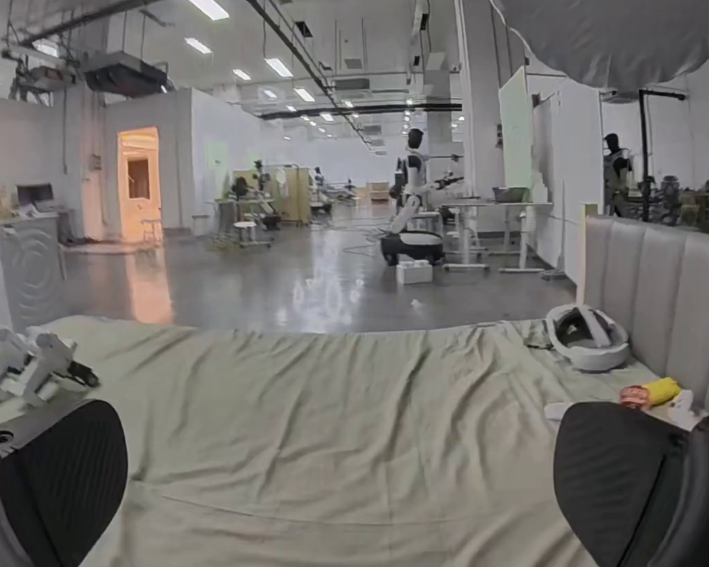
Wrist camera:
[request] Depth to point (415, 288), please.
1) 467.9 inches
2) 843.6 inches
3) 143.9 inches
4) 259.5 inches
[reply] 3) 143.9 inches
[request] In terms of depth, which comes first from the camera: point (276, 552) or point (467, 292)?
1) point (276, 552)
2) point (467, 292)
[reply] 1) point (276, 552)
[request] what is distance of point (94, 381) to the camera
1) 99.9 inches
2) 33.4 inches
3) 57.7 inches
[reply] 2) 33.4 inches
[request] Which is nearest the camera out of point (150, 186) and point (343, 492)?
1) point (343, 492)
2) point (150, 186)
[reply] 1) point (343, 492)
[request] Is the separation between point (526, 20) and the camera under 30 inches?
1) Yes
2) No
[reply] 2) No
